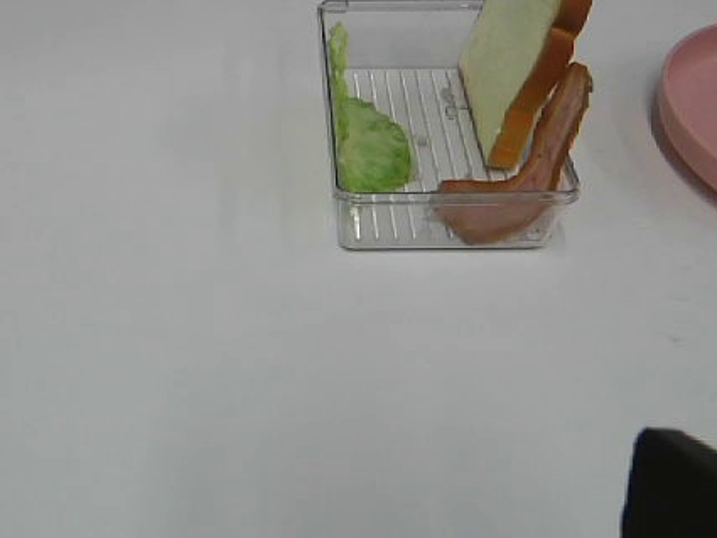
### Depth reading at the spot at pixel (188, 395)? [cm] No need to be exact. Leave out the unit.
41

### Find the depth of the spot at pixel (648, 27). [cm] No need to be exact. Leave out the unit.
65

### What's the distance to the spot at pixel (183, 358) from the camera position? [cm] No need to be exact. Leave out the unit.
42

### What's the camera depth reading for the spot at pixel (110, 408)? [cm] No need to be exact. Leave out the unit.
40

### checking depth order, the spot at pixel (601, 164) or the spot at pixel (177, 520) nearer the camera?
spot at pixel (177, 520)

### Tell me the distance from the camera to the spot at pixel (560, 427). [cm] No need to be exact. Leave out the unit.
42

